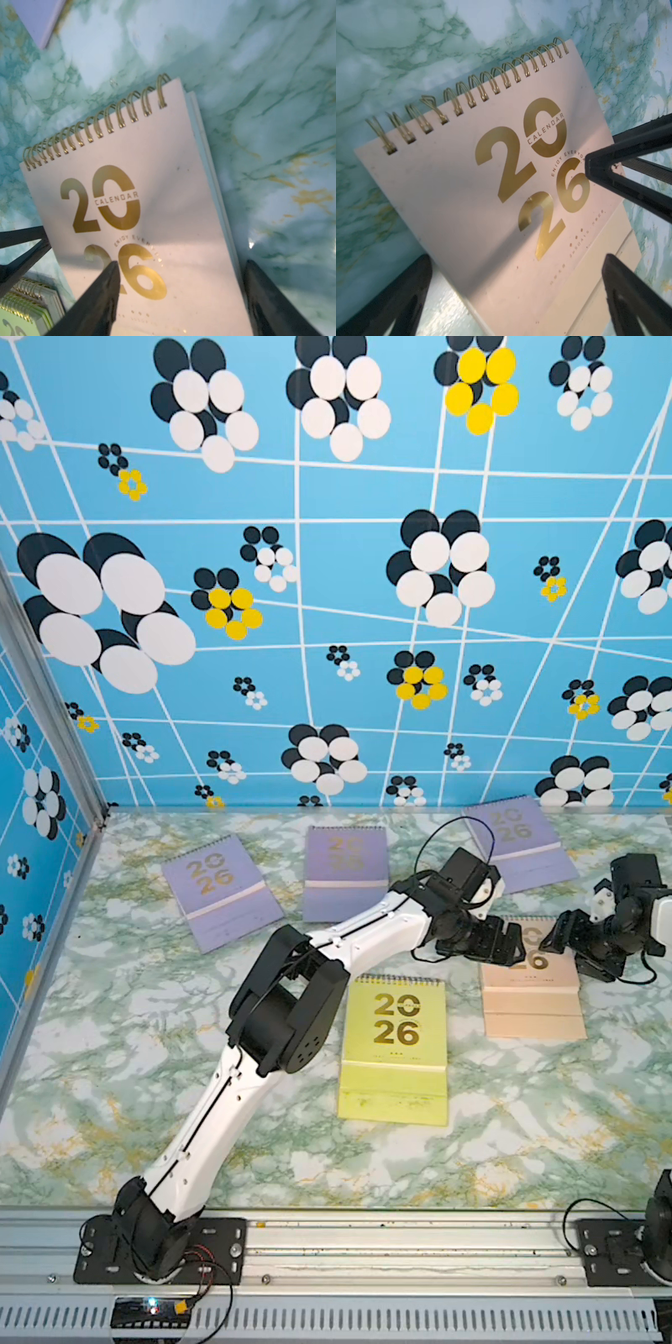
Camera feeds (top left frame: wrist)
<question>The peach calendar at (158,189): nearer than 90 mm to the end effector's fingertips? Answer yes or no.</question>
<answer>yes</answer>
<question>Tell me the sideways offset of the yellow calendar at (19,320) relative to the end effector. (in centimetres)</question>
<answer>16.6 to the left</answer>
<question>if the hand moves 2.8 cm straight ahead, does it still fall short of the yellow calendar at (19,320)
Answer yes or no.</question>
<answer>yes</answer>
